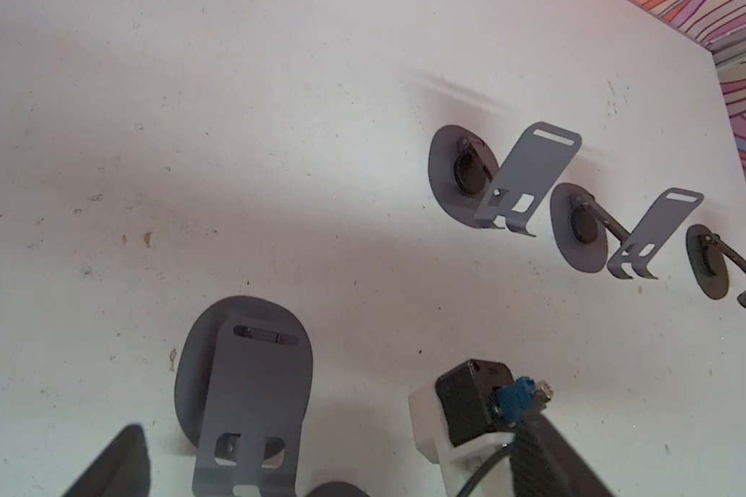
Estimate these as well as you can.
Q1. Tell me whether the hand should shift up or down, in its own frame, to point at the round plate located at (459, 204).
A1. down

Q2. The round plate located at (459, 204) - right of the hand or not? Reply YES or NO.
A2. YES

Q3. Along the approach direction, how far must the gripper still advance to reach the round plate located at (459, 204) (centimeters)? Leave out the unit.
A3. 28.9

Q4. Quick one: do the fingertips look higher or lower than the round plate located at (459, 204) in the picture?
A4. lower

